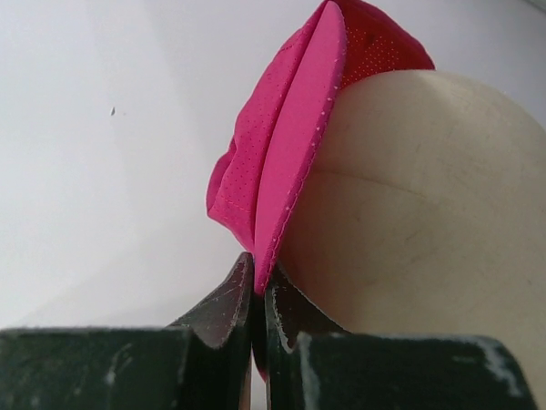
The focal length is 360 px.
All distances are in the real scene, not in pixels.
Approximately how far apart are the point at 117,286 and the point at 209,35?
1.707 ft

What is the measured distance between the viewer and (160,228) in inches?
25.43

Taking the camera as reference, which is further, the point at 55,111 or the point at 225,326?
the point at 55,111

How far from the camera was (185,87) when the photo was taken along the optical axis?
528mm

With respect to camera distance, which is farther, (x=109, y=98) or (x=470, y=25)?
(x=109, y=98)

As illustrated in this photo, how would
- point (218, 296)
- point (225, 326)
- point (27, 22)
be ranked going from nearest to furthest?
point (225, 326), point (218, 296), point (27, 22)

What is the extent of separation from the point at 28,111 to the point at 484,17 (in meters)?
0.672

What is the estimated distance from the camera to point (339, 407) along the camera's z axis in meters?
0.030

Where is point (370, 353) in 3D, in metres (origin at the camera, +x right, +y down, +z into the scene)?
(0.009, 0.014, 0.033)

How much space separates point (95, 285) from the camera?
0.737 metres

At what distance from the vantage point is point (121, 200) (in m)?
0.629

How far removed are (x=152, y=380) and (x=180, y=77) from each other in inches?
21.49

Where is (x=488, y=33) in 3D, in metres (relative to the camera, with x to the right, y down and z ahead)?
(0.265, -0.212, 0.441)

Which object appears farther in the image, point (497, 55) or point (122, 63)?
point (122, 63)

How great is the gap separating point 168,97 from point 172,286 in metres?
0.369

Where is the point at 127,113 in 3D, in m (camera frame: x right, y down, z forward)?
(-0.228, -0.143, 0.557)

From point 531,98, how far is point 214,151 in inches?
17.58

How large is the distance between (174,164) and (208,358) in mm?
574

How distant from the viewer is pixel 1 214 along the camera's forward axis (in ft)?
2.218

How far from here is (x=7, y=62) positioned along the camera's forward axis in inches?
21.10

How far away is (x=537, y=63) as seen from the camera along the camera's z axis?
1.468 feet

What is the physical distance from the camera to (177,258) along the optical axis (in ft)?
2.205

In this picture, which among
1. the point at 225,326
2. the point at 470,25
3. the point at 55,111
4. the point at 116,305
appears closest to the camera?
the point at 225,326
